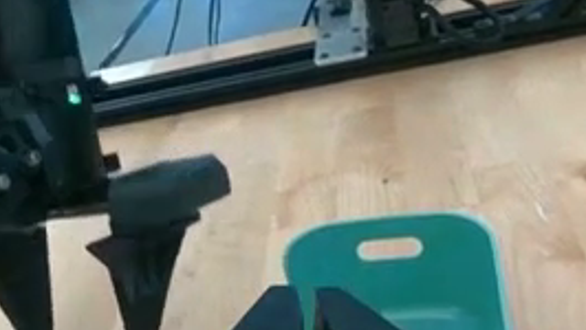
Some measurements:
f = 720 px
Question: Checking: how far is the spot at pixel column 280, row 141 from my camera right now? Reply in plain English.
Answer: The spot at pixel column 280, row 141 sits about 60 cm away.

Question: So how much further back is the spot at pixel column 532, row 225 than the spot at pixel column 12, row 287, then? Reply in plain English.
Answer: 6 cm behind.

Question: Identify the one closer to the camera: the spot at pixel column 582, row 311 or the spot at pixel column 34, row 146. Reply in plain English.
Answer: That would be the spot at pixel column 34, row 146.

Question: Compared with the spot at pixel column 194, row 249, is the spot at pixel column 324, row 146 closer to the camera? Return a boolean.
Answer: False

